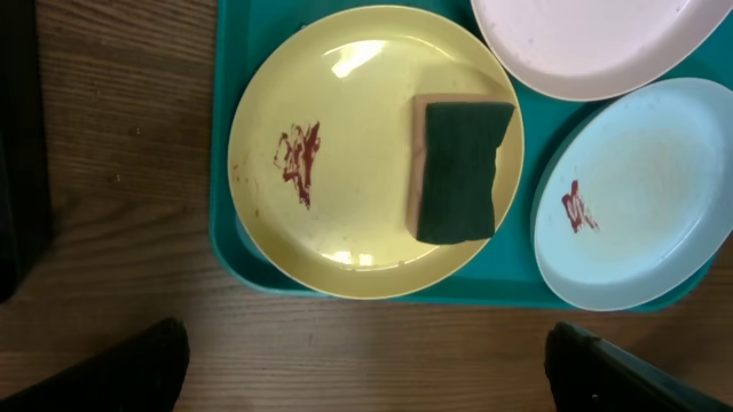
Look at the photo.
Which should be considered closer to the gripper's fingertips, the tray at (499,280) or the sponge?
The sponge.
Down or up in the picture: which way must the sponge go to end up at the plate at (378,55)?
Up.
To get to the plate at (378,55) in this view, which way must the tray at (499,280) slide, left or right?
Left.
